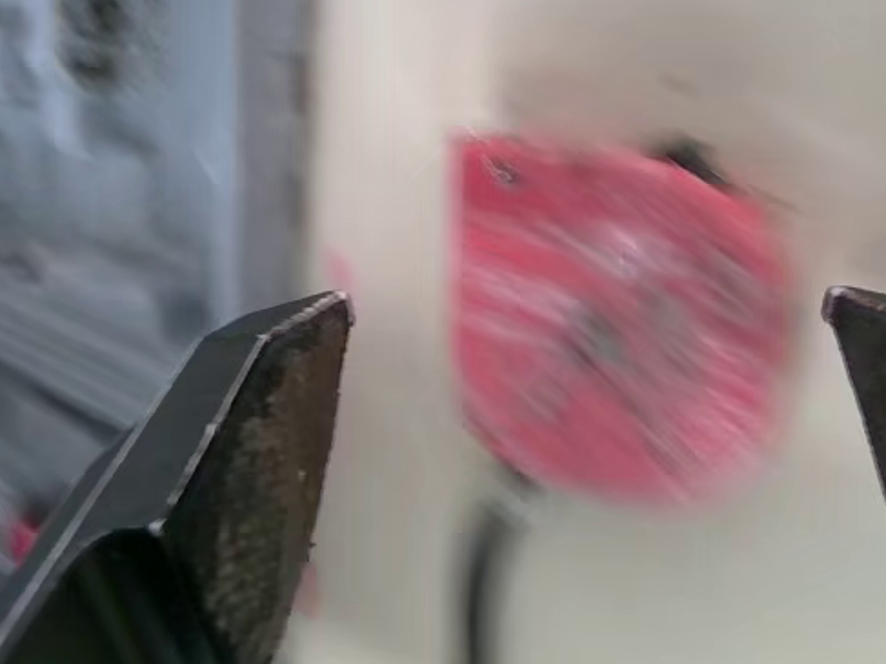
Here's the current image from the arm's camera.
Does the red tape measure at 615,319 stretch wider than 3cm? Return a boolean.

True

